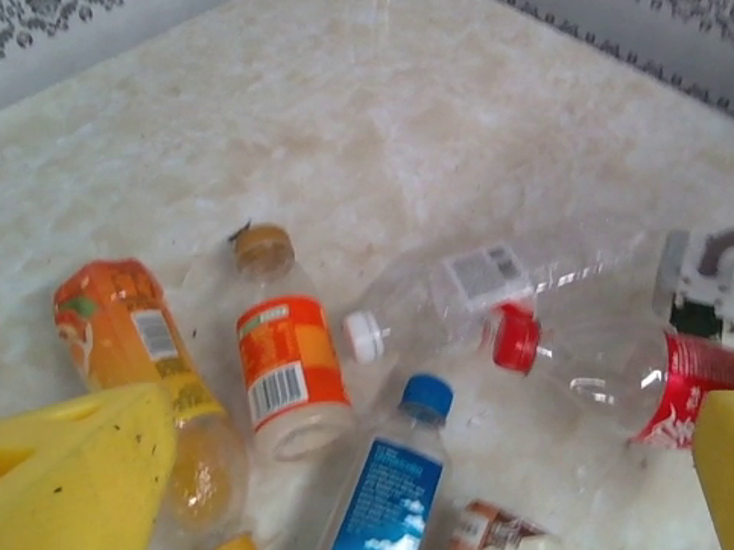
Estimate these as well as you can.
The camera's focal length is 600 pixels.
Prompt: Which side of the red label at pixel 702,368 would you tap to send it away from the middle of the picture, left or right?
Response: left

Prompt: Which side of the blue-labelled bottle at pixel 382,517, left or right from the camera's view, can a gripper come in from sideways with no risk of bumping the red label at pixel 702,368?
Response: left

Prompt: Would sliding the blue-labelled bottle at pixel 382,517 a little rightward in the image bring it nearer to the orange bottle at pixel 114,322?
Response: no

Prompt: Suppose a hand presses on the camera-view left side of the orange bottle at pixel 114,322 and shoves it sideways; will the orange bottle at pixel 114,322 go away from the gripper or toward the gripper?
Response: toward the gripper

